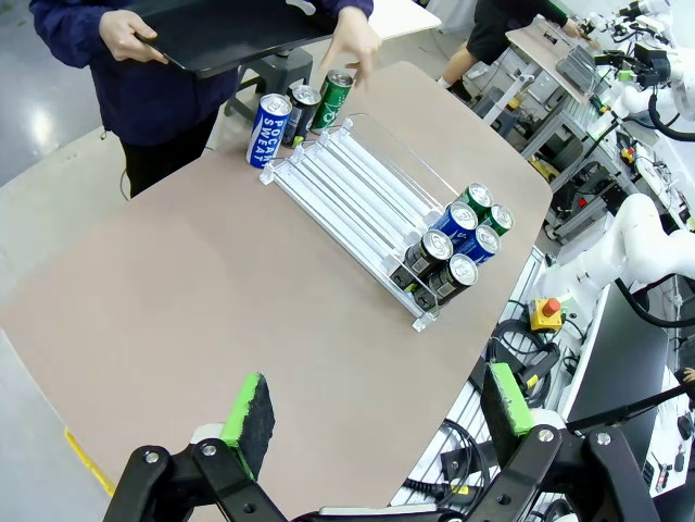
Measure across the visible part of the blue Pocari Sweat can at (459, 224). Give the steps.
Physical size ≈ 5.3 cm
Edges: (444, 213), (471, 234)
Size in the image = √((471 - 444)² + (234 - 213)²) = 34 px
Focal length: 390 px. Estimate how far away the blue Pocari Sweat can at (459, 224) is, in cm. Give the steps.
Depth = focal length · physical size / size in the image = 390 · 5.3 / 34 = 60.8 cm
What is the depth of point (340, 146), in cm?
76.1
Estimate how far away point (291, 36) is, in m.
0.631
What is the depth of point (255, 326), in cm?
54.3
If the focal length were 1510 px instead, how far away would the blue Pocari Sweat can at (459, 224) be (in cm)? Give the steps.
Depth = focal length · physical size / size in the image = 1510 · 5.3 / 34 = 235.4 cm
